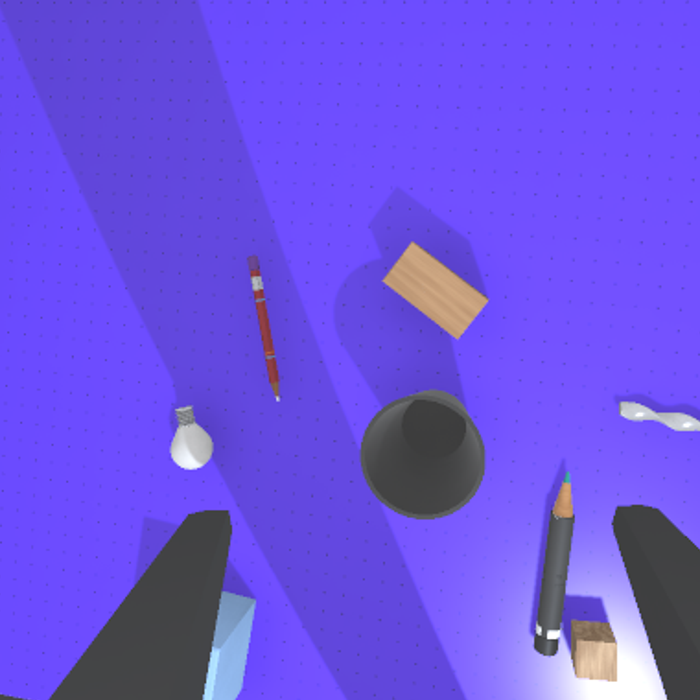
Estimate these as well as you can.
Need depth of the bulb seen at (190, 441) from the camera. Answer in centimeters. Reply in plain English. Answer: About 49.1 centimeters from the camera.
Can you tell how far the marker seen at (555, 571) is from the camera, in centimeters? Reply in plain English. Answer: It's about 45.3 centimeters away.
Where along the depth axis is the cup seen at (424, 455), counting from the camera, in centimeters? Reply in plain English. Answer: 47.8 centimeters or so.
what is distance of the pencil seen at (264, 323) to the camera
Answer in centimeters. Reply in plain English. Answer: Roughly 49.1 centimeters from the viewpoint.
